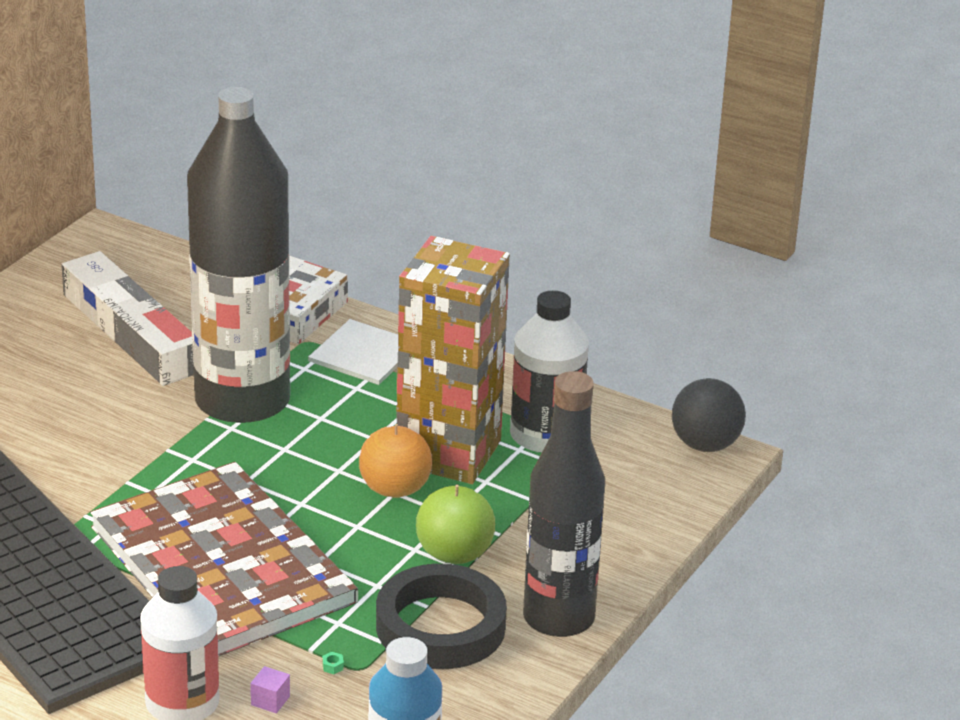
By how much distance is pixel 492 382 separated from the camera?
2.234 m

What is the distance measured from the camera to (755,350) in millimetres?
4020

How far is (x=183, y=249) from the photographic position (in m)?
2.568

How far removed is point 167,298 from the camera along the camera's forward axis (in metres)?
2.490

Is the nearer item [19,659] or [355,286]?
[19,659]

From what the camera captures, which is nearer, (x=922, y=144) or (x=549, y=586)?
(x=549, y=586)

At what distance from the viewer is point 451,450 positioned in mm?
2236

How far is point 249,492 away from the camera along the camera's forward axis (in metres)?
2.200

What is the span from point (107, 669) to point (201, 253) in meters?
0.405

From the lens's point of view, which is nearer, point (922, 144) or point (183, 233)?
point (183, 233)

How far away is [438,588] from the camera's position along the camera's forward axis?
2.110 m

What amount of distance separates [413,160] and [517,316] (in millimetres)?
530

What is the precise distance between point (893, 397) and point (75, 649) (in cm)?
213.4

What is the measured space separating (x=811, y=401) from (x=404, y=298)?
6.015 feet

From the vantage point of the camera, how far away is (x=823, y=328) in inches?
160.65

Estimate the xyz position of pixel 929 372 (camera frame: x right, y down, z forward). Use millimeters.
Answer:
(701, 20, 3985)

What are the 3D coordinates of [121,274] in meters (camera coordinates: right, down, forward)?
(-0.345, -0.082, 2.455)
